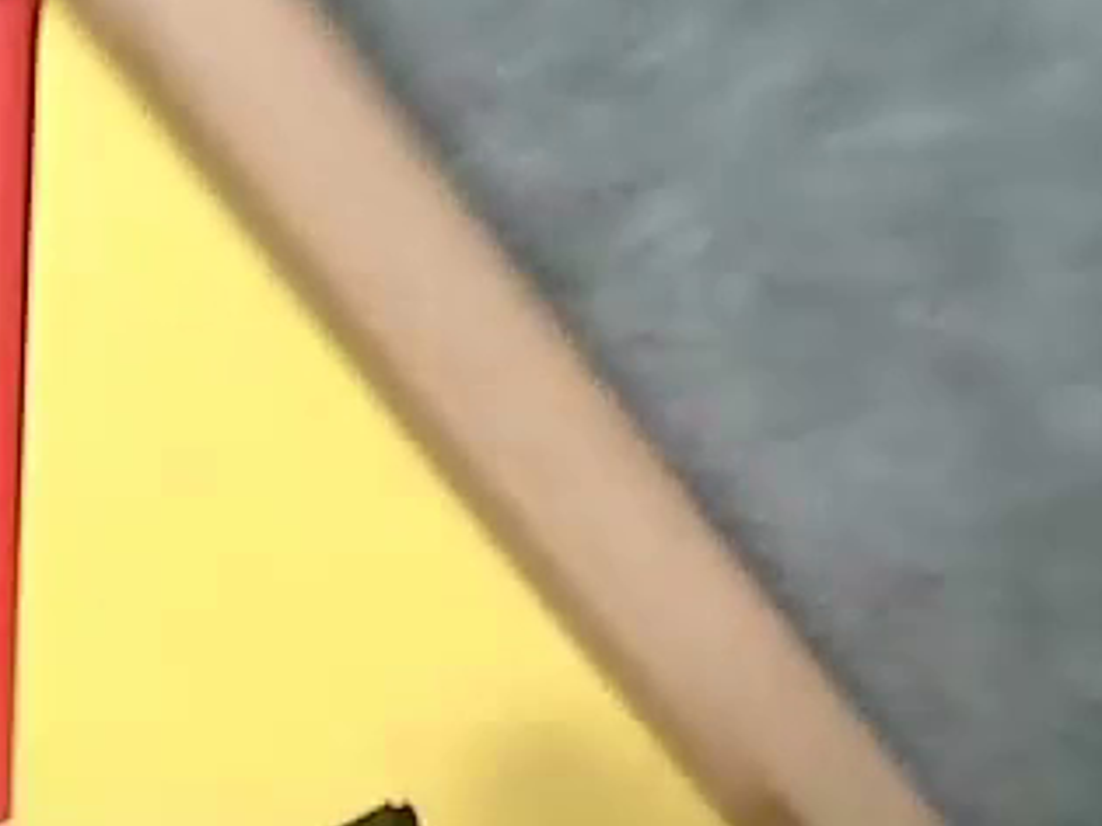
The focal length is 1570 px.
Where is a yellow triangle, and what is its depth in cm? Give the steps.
Pixel: (274, 642)
Endpoints: (18, 735), (400, 429)
Span in pixels = √((400 − 18)² + (735 − 429)²) = 489 px
Real span ≈ 4.2 cm
Depth = focal length × real span ÷ span in pixels = 1570 × 4.2 ÷ 489 = 13.5 cm
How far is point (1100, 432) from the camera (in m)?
0.149
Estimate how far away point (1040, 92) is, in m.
0.138
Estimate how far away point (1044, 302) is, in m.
0.144
